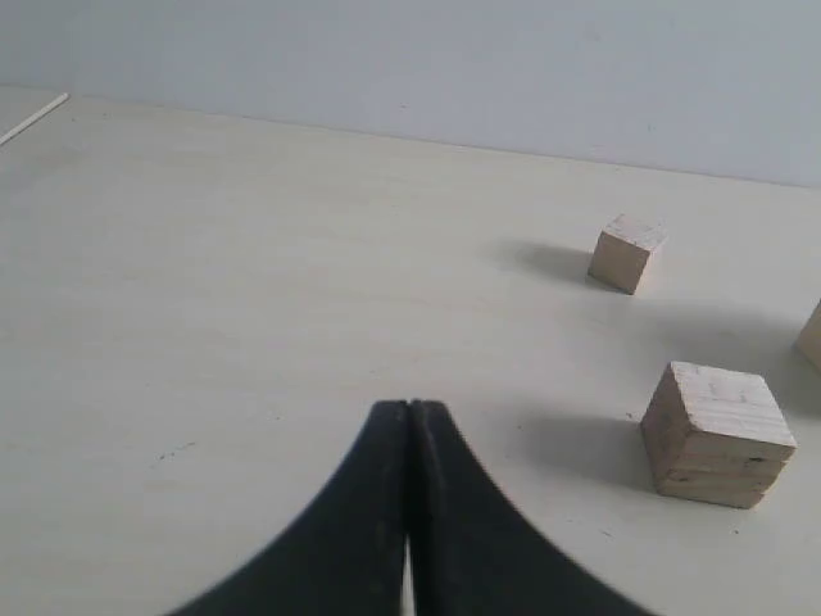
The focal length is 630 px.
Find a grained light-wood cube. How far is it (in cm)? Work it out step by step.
Position in the image: (720, 442)
Edge pixels: (641, 422), (794, 449)
Size in the image = sqrt((794 - 641)^2 + (449 - 422)^2) = 155 px
Real size ≈ 7.7 cm
Distance = focal length * real size / size in the image = 630 * 7.7 / 155 = 31.3 cm
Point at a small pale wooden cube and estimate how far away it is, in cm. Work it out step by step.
Position in the image: (629, 244)
Edge pixels: (609, 284), (641, 220)
Size in the image = sqrt((641 - 609)^2 + (284 - 220)^2) = 72 px
Real size ≈ 5.3 cm
Distance = focal length * real size / size in the image = 630 * 5.3 / 72 = 46.4 cm
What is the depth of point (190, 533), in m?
0.286
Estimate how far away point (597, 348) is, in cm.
42.1
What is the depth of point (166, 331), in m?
0.392
